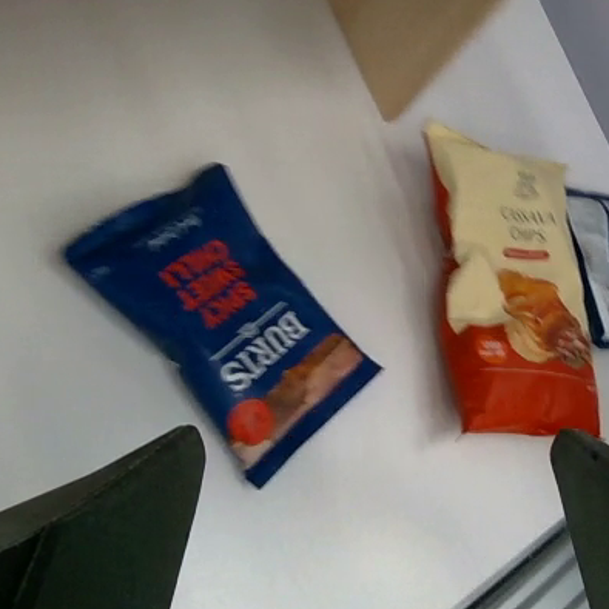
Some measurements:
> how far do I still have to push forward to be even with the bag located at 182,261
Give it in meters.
0.217 m
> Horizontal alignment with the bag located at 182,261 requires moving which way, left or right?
left
